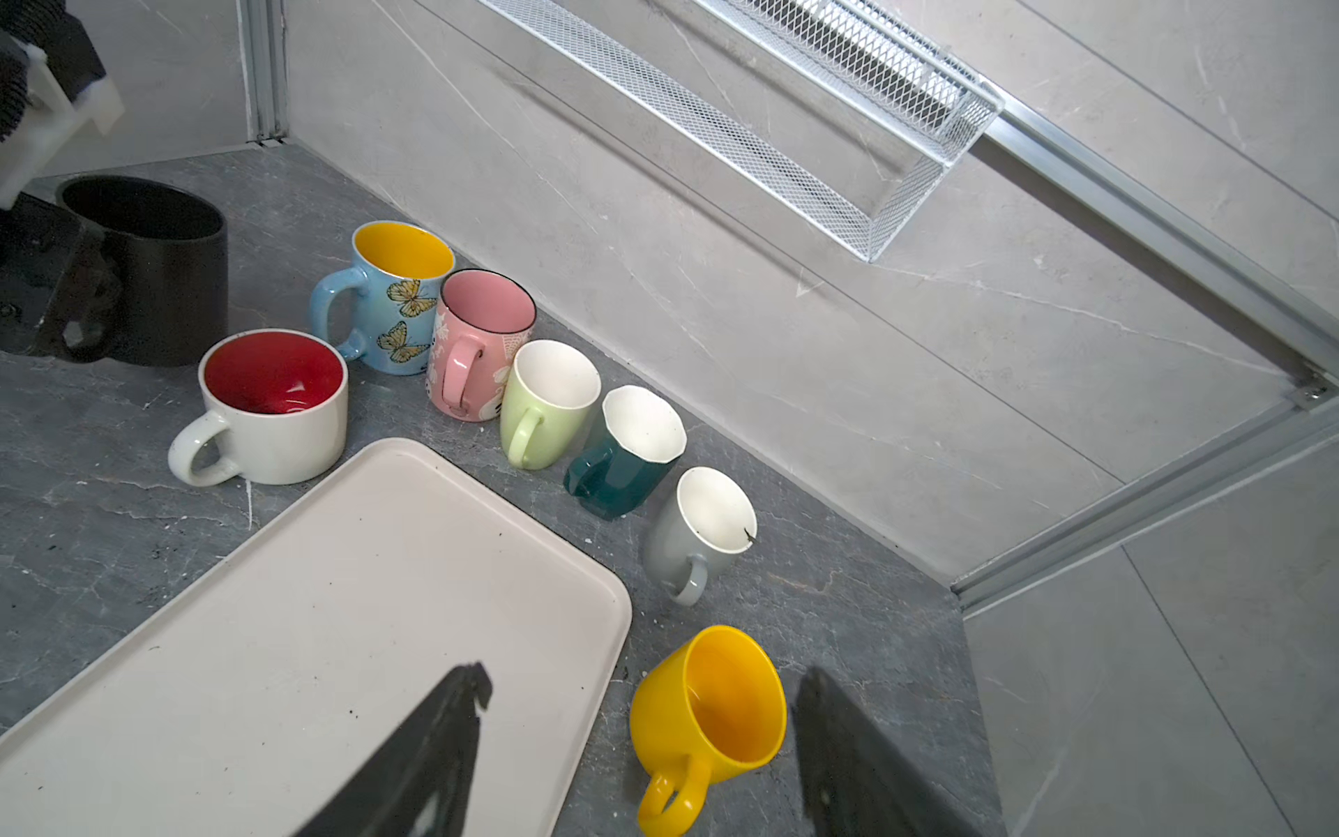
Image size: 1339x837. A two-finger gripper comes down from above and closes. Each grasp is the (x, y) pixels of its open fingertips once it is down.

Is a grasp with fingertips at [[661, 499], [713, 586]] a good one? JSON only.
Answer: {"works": true}

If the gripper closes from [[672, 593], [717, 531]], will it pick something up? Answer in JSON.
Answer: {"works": false, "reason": "slips"}

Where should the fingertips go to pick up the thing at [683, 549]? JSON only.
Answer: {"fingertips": [[649, 506], [706, 601]]}

